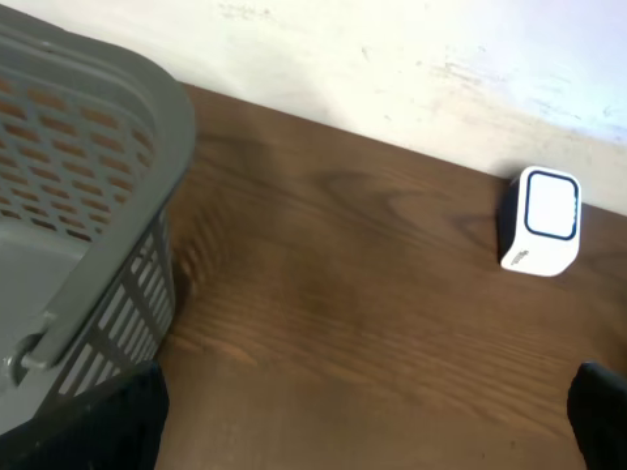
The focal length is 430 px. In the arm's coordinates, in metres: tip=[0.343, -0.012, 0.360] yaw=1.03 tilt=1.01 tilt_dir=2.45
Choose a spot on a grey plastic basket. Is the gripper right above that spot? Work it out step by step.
Grey plastic basket: pixel (69, 115)
Spot straight below the gripper: (272, 462)
Offset right in the image ≈ -0.181 m
Offset up in the image ≈ 0.210 m
Image right, in the arm's axes = (cos(yaw), sin(yaw)) = (cos(1.03), sin(1.03)) = (0.515, 0.857)
Image up, in the arm's axes = (-sin(yaw), cos(yaw)) = (-0.857, 0.515)
Move = offset right · image right + offset up · image up = -0.181 · (0.515, 0.857) + 0.210 · (-0.857, 0.515) = (-0.273, -0.047) m
Target = tip + move = (0.343, -0.012) + (-0.273, -0.047) = (0.070, -0.059) m
Length of the move = √((-0.273)² + (-0.047)²) = 0.277 m
Lined up (within 0.02 m)? 0.277 ≥ 0.02, so no
